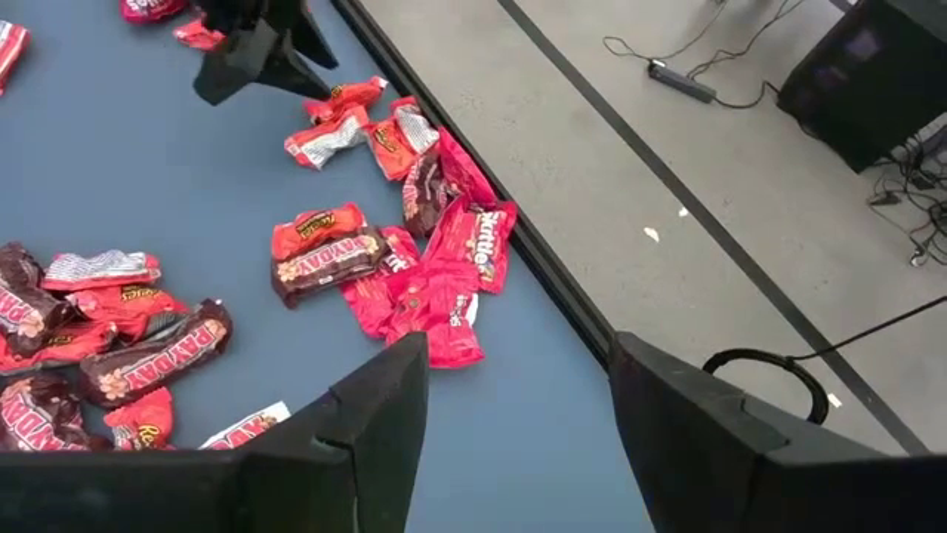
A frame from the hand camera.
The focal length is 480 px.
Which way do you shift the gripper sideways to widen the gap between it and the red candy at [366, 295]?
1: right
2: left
1
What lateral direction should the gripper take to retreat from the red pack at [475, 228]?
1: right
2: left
1
